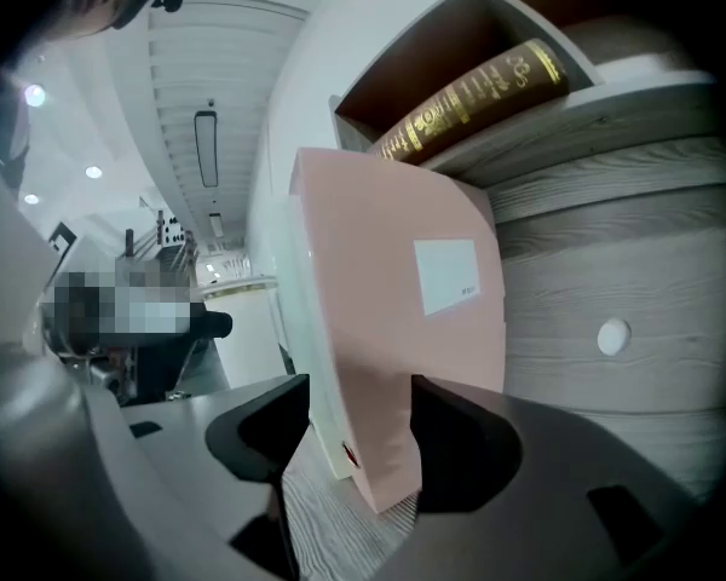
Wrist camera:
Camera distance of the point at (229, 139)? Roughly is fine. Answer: The depth is 1485 millimetres.
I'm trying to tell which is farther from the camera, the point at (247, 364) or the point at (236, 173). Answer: The point at (236, 173), by depth.
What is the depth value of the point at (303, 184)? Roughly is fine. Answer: 91 millimetres.
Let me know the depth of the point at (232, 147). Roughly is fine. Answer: Roughly 1620 millimetres.
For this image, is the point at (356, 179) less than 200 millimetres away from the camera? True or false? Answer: True
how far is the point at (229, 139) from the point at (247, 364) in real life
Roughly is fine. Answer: I get 2518 millimetres.
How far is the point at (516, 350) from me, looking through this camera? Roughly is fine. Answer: Roughly 227 millimetres from the viewpoint.
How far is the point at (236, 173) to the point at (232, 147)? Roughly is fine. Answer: Roughly 582 millimetres.
